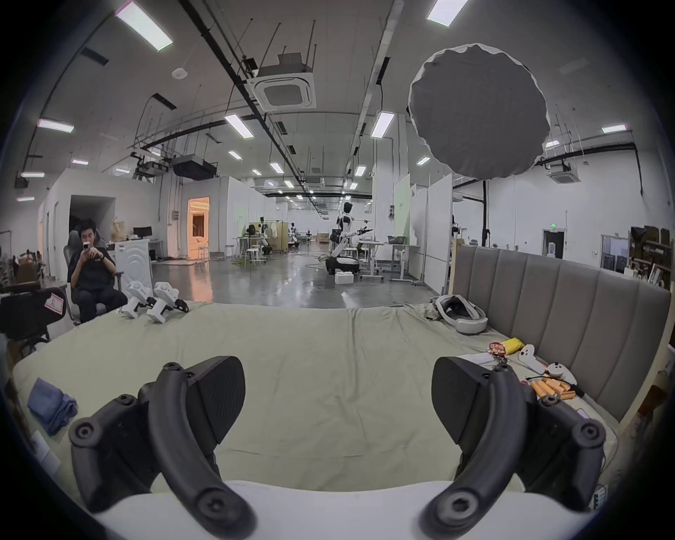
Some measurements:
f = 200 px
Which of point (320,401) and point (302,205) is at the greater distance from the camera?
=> Point (302,205).
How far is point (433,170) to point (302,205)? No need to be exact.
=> Around 5.2 metres.
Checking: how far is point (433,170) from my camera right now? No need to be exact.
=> Around 6.4 metres.
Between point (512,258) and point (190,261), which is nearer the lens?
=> Point (512,258).
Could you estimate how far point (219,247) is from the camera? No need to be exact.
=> Around 6.2 metres.
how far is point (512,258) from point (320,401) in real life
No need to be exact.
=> Around 0.8 metres.
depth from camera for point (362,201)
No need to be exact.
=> Around 7.1 metres.
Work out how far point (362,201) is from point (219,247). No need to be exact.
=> Around 5.4 metres.
